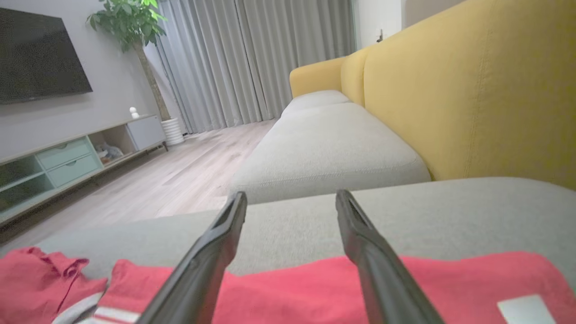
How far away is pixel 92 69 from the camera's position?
234.1 centimetres

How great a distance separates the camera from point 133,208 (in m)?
1.46

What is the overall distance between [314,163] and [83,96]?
9.377 feet

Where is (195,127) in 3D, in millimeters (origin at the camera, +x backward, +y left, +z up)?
(-3859, 1624, 917)

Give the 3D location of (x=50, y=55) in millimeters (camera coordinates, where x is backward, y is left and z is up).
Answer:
(-1883, 2168, 1140)

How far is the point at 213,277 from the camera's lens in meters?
0.07

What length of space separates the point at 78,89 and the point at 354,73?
2616mm

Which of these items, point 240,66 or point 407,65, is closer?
point 407,65

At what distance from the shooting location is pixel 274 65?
334.1 centimetres

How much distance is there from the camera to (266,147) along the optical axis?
81.2cm

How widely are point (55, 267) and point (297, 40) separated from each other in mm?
3617

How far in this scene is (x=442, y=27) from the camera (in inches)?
19.87

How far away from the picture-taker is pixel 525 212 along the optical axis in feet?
0.88

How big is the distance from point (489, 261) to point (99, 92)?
3.36 metres

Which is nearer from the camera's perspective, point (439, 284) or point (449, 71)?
point (439, 284)

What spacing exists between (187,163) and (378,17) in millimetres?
2210

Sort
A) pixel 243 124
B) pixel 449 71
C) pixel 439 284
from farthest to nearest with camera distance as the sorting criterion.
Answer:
pixel 243 124 → pixel 449 71 → pixel 439 284

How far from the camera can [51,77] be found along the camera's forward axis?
1.89 meters

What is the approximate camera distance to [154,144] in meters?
2.69

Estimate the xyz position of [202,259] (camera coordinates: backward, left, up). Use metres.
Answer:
(-0.072, 0.028, -0.026)

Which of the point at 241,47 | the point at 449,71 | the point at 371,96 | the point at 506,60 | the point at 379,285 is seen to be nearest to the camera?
the point at 379,285

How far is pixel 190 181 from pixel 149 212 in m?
0.41
